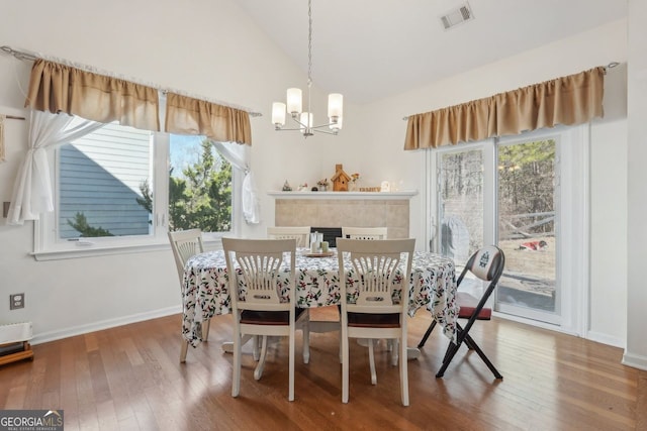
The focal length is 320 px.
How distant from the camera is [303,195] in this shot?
4.33 meters

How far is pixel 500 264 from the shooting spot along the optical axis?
207 centimetres

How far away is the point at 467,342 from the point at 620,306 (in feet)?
4.91

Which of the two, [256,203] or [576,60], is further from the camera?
[256,203]

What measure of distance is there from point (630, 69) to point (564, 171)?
942 millimetres

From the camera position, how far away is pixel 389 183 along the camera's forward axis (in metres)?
4.41

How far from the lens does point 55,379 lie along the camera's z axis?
6.82 ft

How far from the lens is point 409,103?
421 cm

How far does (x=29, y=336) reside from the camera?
2418 millimetres

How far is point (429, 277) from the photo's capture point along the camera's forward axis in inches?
77.7

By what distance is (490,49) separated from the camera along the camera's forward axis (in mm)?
3279

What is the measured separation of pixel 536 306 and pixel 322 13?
3862mm

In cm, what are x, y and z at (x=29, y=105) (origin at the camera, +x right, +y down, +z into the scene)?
(-230, -86, 249)

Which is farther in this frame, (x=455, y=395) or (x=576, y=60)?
(x=576, y=60)

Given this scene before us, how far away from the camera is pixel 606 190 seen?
8.84ft

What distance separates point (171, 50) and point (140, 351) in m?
2.94

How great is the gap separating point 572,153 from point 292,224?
3139 mm

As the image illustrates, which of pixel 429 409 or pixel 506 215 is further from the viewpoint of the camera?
pixel 506 215

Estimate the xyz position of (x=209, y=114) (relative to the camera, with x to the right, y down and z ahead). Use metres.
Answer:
(-1.27, -1.13, 3.55)

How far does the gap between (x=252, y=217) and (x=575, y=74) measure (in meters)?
3.55

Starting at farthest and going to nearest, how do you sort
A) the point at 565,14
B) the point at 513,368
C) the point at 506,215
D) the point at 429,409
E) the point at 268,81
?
the point at 268,81, the point at 506,215, the point at 565,14, the point at 513,368, the point at 429,409

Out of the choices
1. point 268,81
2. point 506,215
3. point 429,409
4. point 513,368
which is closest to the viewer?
point 429,409

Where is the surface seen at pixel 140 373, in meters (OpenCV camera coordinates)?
(-1.24, 1.07, 2.15)
